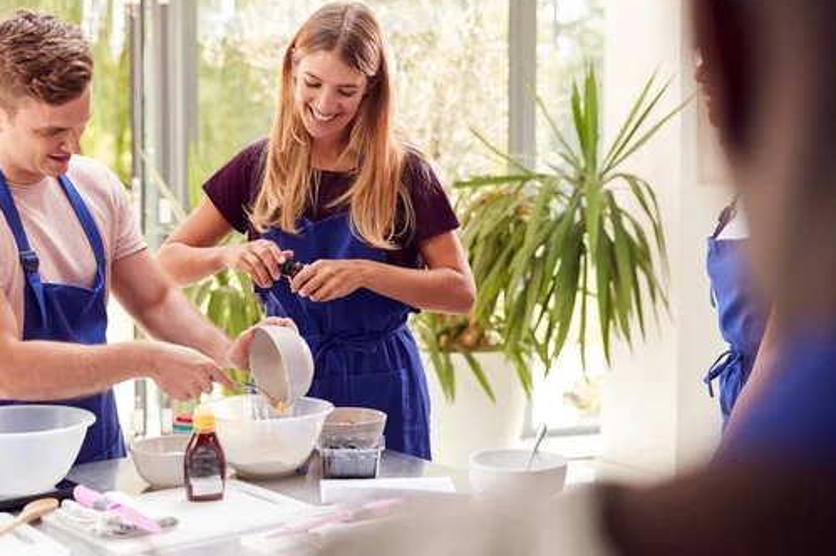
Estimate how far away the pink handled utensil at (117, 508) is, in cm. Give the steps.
Opposite edges: (73, 492), (163, 529)
True size ≈ 15.2 cm
Size in pixels = √((163 - 73)² + (529 - 492)²) = 97 px
Focal length ≈ 1290 px
Distance from the camera = focal length × true size / size in pixels = 1290 × 15.2 / 97 = 202.1 cm
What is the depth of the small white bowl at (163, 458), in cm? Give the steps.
Opposite edges: (129, 448), (186, 448)
True size ≈ 10.0 cm
Size in pixels = 186 - 129 = 57 px
Distance from the camera = focal length × true size / size in pixels = 1290 × 10.0 / 57 = 226.3 cm
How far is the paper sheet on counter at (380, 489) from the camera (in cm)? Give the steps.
Opposite edges: (319, 492), (456, 487)
True size ≈ 23.1 cm
Size in pixels = √((456 - 319)² + (492 - 487)²) = 137 px
Distance from the camera = focal length × true size / size in pixels = 1290 × 23.1 / 137 = 217.5 cm
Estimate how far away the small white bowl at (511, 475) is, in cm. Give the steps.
Opposite edges: (468, 469), (567, 473)
True size ≈ 16.9 cm
Size in pixels = √((567 - 468)² + (473 - 469)²) = 99 px
Distance from the camera = focal length × true size / size in pixels = 1290 × 16.9 / 99 = 220.2 cm
